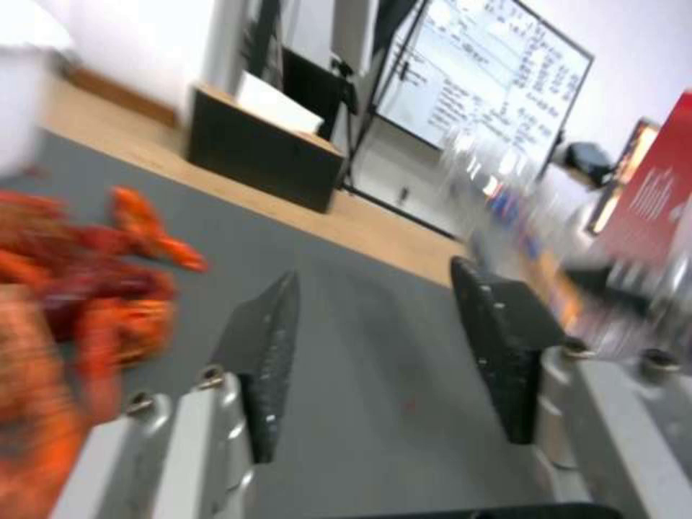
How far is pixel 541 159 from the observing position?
2.747 metres
